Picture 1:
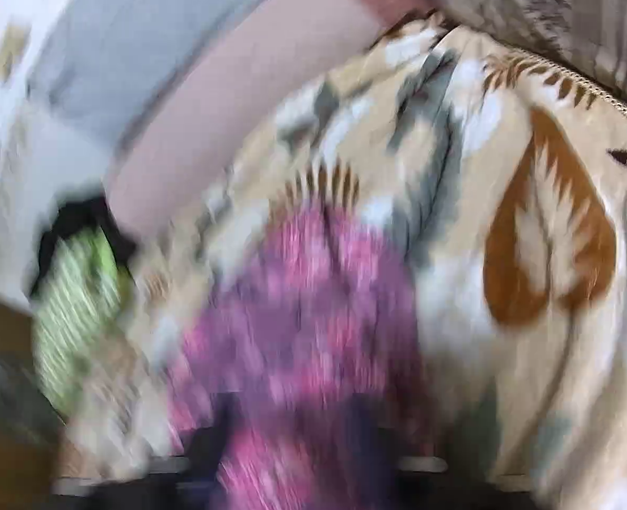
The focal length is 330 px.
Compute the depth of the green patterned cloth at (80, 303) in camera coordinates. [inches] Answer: 20.9
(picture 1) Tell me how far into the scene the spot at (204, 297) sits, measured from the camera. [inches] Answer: 16.0
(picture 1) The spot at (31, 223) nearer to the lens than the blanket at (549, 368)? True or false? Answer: false
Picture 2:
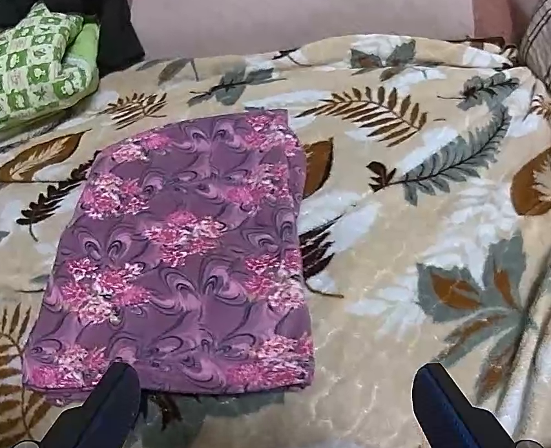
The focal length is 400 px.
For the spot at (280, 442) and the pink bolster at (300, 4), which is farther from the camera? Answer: pink bolster at (300, 4)
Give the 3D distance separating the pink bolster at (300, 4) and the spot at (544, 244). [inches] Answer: 20.4
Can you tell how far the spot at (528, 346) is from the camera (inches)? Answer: 9.1
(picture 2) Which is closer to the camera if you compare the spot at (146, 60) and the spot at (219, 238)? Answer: spot at (219, 238)
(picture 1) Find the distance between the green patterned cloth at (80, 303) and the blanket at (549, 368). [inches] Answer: 28.2
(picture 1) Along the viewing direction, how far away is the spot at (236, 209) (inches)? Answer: 18.1
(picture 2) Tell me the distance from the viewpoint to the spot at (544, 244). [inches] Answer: 11.6
